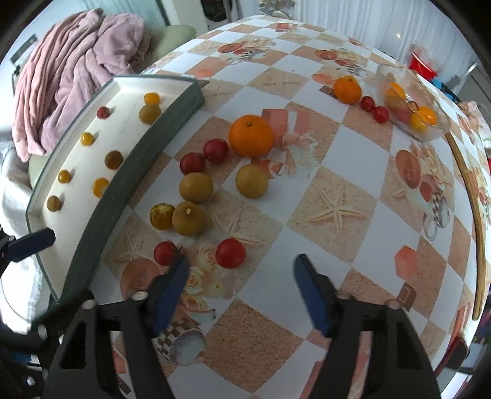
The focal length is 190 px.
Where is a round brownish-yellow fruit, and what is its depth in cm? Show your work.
Location: (188, 216)
Opposite edges: (188, 201), (188, 236)
Span in pixels = 236 − 201 = 35 px
Actual span ≈ 2.6 cm
Depth = focal length × actual span / span in pixels = 190 × 2.6 / 35 = 14.1 cm
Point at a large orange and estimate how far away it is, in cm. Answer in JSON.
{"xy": [251, 137], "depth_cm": 14.4}
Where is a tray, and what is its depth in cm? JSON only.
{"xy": [80, 215], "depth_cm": 17.0}
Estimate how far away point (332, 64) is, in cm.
21.3
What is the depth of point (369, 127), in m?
0.165
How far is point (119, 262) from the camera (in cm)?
15.2
